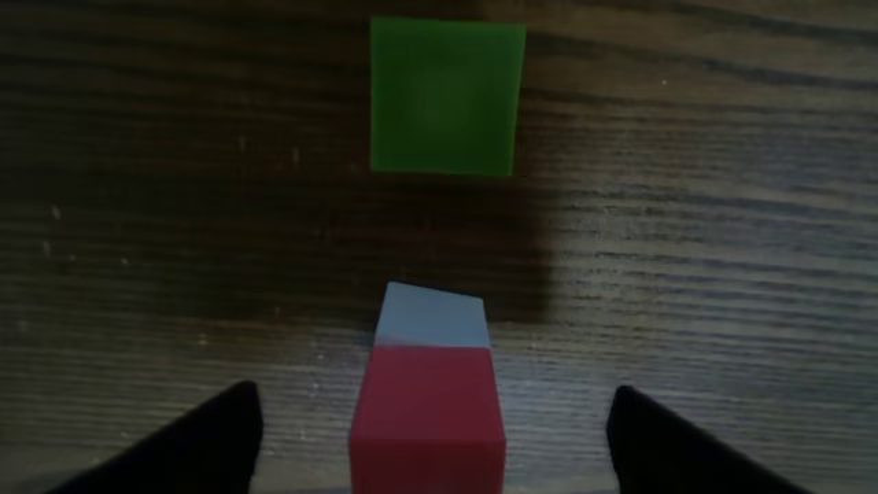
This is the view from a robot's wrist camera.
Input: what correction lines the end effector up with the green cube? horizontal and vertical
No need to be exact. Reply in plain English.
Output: 0 inches right and 3 inches up, then it's aligned.
